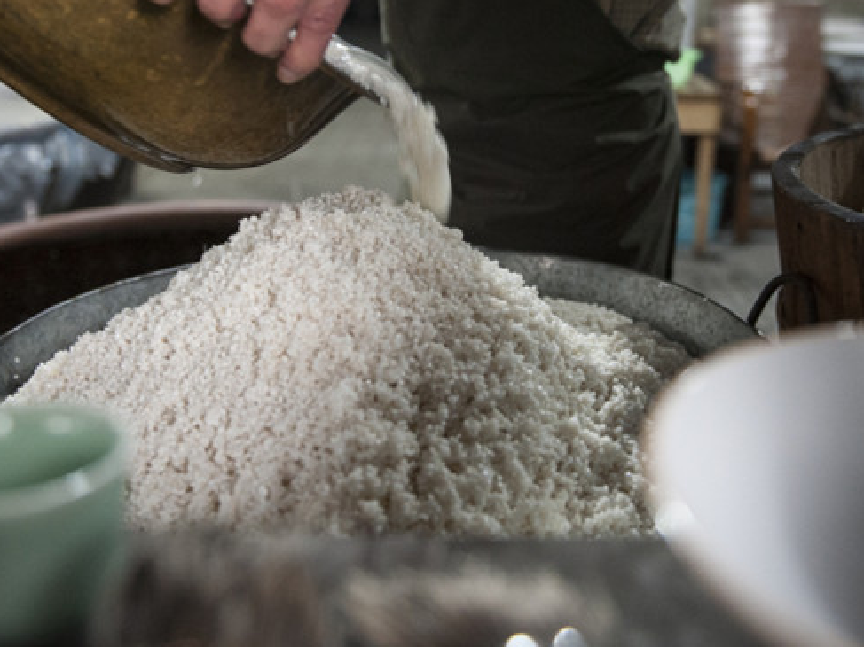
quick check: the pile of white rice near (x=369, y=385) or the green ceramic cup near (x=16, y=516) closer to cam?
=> the green ceramic cup
